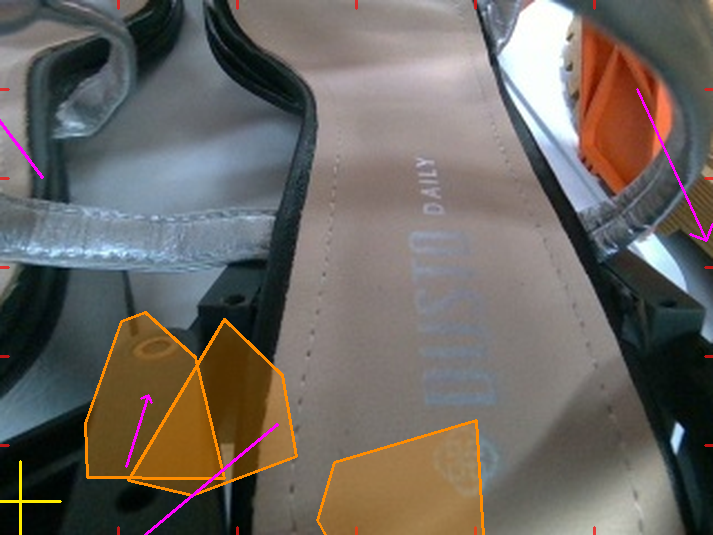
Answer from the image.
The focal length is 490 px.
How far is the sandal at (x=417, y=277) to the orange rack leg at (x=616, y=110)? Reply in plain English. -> About 11.0 cm apart.
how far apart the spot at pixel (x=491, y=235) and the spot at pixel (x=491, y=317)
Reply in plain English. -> About 1.8 cm apart.
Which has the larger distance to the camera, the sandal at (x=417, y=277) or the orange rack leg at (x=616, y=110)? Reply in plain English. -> The orange rack leg is deeper.
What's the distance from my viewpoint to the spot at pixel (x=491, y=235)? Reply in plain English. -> Maybe 8.2 cm.
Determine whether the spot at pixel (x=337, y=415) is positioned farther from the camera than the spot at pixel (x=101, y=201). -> No.
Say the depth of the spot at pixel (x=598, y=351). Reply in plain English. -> Roughly 6.6 cm.
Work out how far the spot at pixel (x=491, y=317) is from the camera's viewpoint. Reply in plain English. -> The depth is 7.0 cm.
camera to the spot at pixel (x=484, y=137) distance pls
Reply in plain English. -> Close to 10.1 cm.
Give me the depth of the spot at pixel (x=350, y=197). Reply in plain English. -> It's roughly 8.9 cm from the lens.
